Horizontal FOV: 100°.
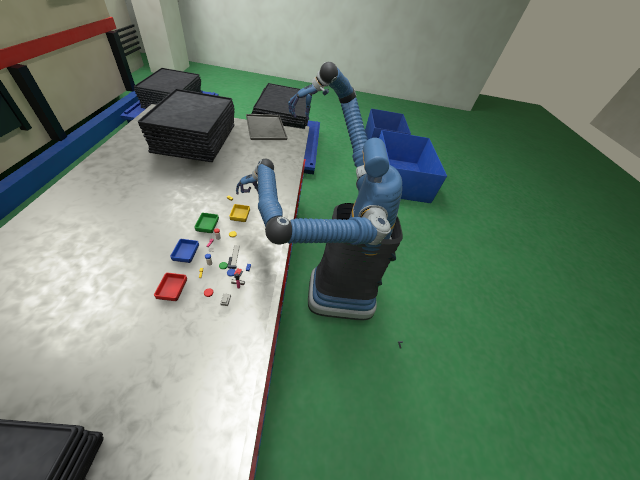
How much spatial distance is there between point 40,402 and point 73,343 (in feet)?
0.667

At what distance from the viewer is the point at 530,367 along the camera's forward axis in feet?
7.045

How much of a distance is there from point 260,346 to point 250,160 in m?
1.446

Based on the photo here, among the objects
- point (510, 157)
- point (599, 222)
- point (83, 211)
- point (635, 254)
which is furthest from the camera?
point (510, 157)

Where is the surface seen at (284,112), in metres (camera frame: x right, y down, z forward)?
(-0.416, -1.494, 3.143)

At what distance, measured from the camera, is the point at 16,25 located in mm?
2444

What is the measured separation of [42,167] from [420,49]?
619.9 centimetres

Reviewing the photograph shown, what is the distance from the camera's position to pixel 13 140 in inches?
100.29

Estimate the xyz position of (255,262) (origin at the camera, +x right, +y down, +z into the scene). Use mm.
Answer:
(-348, 121, 1445)

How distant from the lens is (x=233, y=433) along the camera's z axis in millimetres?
944

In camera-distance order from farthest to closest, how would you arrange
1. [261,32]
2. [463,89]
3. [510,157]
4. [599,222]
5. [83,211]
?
[463,89] → [261,32] → [510,157] → [599,222] → [83,211]

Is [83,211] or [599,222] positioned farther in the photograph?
[599,222]

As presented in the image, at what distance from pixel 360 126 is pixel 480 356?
199.7cm

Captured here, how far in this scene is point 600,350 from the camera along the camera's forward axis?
7.703 feet

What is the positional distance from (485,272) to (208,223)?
2.691 m

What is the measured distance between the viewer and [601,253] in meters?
3.272

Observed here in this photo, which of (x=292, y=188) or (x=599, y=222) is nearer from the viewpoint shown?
(x=292, y=188)

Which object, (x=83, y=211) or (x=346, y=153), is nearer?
(x=83, y=211)

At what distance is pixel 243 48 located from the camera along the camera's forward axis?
17.764 feet

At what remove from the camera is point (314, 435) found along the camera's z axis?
1646 mm

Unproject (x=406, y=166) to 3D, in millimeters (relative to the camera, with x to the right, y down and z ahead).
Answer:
(1284, -1091, 3982)

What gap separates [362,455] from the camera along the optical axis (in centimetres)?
161.4

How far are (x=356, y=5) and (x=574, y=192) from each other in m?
4.874
